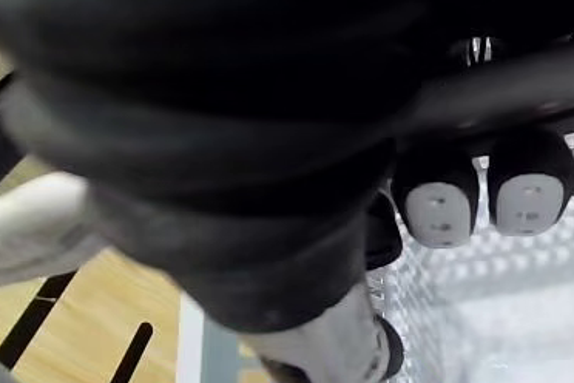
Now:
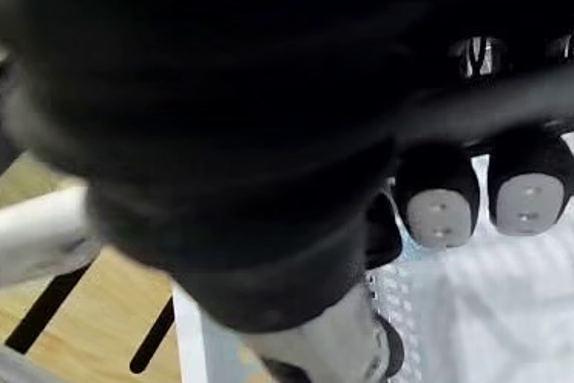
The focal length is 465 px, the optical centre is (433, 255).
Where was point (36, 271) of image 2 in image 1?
on the gripper
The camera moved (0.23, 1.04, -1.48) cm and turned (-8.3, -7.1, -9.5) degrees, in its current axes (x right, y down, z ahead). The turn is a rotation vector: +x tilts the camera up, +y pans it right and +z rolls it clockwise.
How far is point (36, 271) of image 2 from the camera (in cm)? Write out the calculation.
Same point in image 1: it moves with the camera, so can't triangulate
Estimated depth ≈ 8.8 cm
